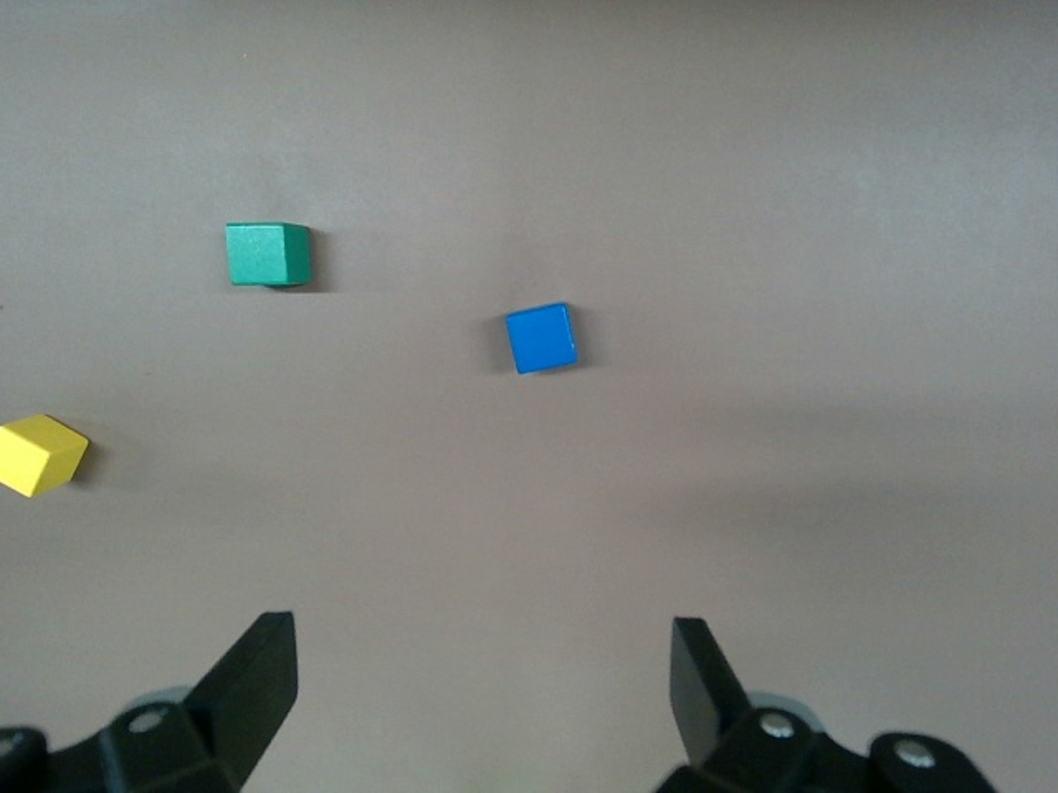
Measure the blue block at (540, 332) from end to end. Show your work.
Actual span ≈ 5.1 cm
Opposite edges: (536, 307), (548, 369)
Apparent span = √((548 - 536)² + (369 - 307)²) = 63 px
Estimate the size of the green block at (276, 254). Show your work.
Actual span ≈ 6.3 cm
Opposite edges: (228, 254), (309, 254)
Apparent span = 309 - 228 = 81 px
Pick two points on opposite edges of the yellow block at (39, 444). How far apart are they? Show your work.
Actual span ≈ 6.8 cm
Opposite edges: (17, 491), (52, 420)
Apparent span = √((52 - 17)² + (491 - 420)²) = 79 px
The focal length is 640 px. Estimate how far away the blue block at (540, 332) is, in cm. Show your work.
Distance = focal length × actual span / apparent span = 640 × 5.1 / 63 = 51.8 cm
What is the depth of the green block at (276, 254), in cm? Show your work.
Distance = focal length × actual span / apparent span = 640 × 6.3 / 81 = 49.8 cm
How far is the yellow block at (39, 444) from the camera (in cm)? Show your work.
Distance = focal length × actual span / apparent span = 640 × 6.8 / 79 = 55.1 cm
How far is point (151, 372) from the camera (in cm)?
58.6
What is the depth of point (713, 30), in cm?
51.2
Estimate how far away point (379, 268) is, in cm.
55.9
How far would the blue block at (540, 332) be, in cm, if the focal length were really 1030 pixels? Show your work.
Distance = focal length × actual span / apparent span = 1030 × 5.1 / 63 = 83.4 cm
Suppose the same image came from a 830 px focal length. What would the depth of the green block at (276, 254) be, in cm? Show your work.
Distance = focal length × actual span / apparent span = 830 × 6.3 / 81 = 64.6 cm
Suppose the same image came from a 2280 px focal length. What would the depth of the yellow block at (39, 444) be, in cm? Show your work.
Distance = focal length × actual span / apparent span = 2280 × 6.8 / 79 = 196.3 cm
